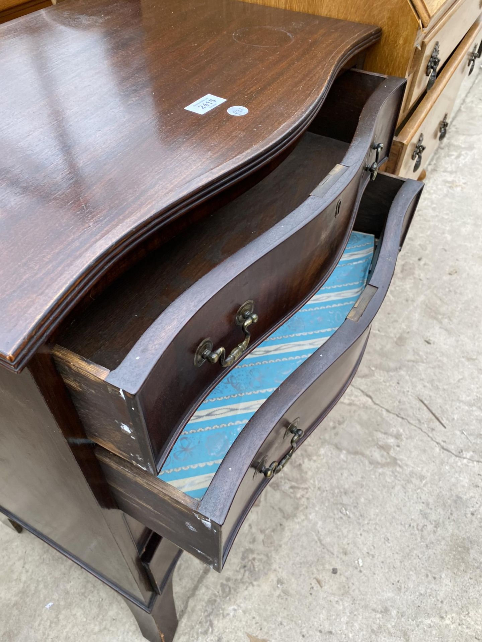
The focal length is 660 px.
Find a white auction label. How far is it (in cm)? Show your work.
Pixel: (205, 104)
Edges: (184, 108), (225, 98)
Span in the image = √((225 − 184)² + (108 − 98)²) = 42 px
Actual span ≈ 6.0 cm
Depth = focal length × actual span / span in the image = 660 × 6.0 / 42 = 94.3 cm
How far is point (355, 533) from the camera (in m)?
1.366
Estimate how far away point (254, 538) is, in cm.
135.7
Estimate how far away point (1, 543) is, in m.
1.359
